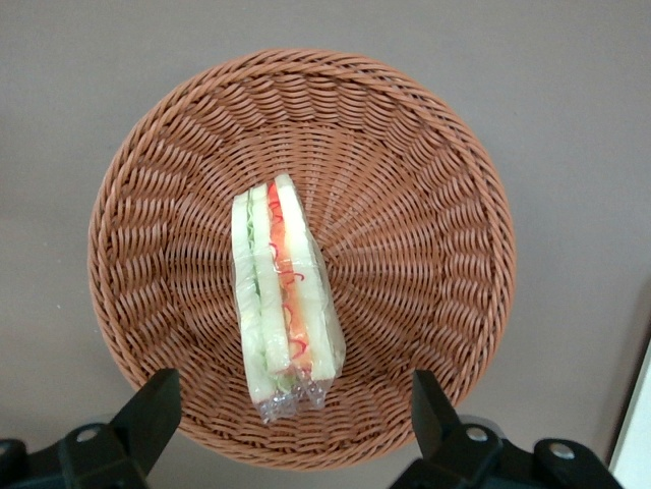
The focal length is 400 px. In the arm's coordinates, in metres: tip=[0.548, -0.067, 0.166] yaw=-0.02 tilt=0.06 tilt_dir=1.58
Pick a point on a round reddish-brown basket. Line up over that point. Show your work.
Round reddish-brown basket: pixel (401, 191)
Where the gripper would land: (305, 339)
Offset right in the image ≈ 0.069 m
Offset up in the image ≈ 0.081 m
Image right, in the arm's axes = (cos(yaw), sin(yaw)) = (cos(-0.02), sin(-0.02)) = (1.000, -0.020)
Image up, in the arm's axes = (-sin(yaw), cos(yaw)) = (0.020, 1.000)
Move = offset right × image right + offset up × image up = 0.069 × (1.000, -0.020) + 0.081 × (0.020, 1.000) = (0.071, 0.080) m
New position = tip + move = (0.548, -0.067) + (0.071, 0.080) = (0.619, 0.013) m
Length of the move = √(0.071² + 0.080²) = 0.107 m
Lined up already (within 0.02 m)? 0.107 ≥ 0.02, so no
